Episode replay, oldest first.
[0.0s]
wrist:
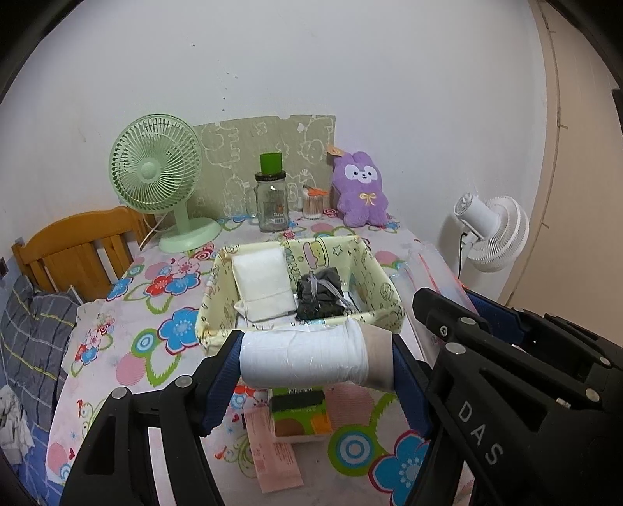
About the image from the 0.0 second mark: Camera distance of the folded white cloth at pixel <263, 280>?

approx. 29.3cm

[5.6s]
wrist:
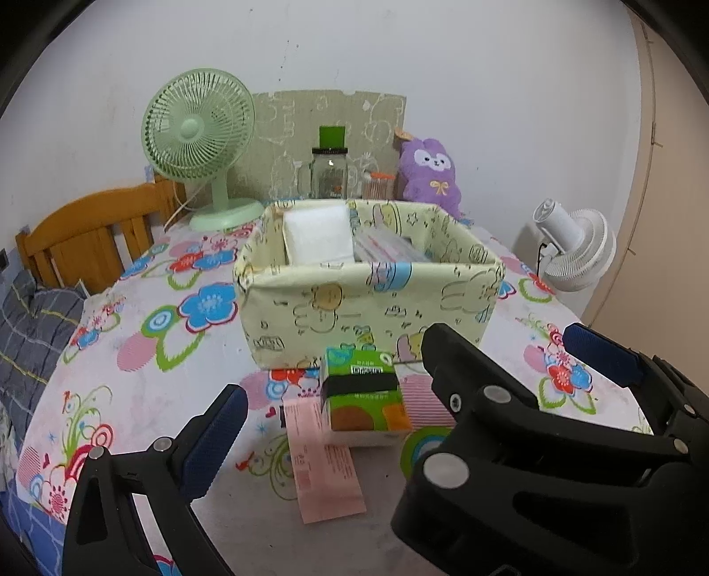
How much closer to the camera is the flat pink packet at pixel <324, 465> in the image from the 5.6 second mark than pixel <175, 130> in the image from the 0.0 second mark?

18.3cm

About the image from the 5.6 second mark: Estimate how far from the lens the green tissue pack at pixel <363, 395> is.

approx. 17.0cm

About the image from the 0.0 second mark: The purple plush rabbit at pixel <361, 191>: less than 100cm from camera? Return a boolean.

true

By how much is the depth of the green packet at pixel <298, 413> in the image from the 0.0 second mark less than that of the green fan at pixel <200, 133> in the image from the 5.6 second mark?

12.6cm

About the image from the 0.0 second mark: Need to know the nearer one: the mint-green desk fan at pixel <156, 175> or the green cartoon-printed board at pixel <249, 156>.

the mint-green desk fan

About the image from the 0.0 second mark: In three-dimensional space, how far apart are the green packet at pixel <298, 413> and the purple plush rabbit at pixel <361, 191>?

approx. 51.2cm

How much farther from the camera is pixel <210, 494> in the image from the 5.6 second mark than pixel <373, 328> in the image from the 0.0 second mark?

2.6cm

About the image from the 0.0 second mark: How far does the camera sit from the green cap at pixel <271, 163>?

approx. 48.5cm

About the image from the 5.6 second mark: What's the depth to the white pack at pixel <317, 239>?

approx. 26.3cm

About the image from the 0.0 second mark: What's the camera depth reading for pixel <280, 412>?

approx. 18.9cm

